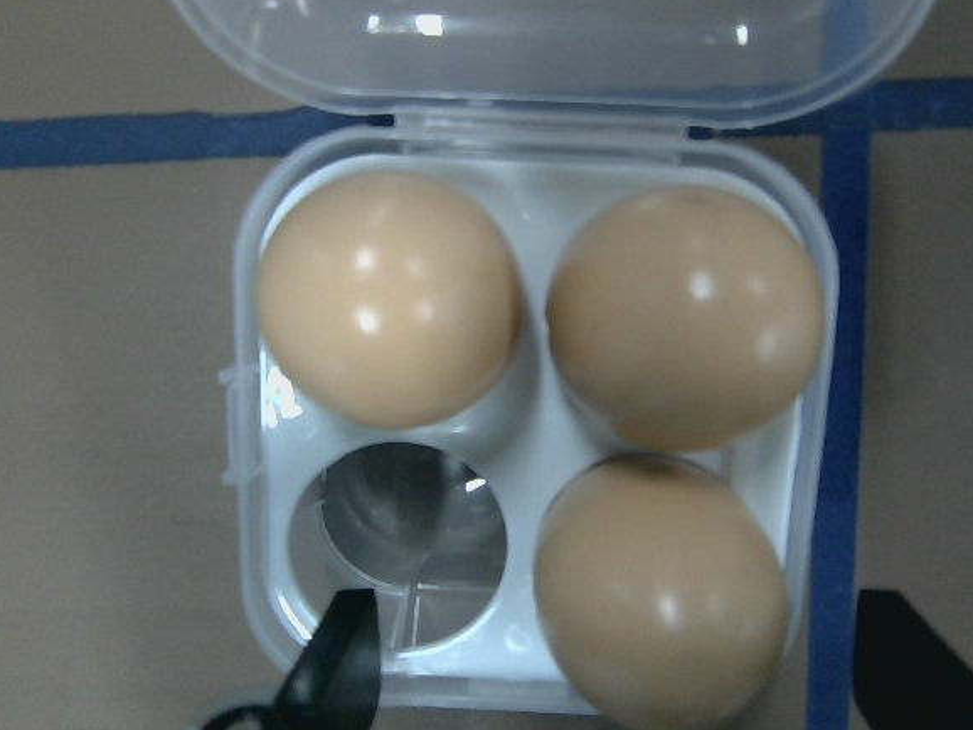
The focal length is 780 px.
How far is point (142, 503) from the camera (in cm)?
17.6
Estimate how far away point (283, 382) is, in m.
0.140
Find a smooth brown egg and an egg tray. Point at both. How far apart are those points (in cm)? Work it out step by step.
Smooth brown egg: pixel (659, 582), depth ~ 11.9 cm
Egg tray: pixel (542, 180), depth ~ 13.5 cm
Difference in the image plane ~ 6.7 cm
Depth difference = 13.5 - 11.9 = 1.6 cm
Distance = sqrt(difference in the image plane**2 + depth difference**2) = sqrt(6.7**2 + 1.6**2) = 6.9 cm
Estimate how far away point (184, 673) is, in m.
0.183
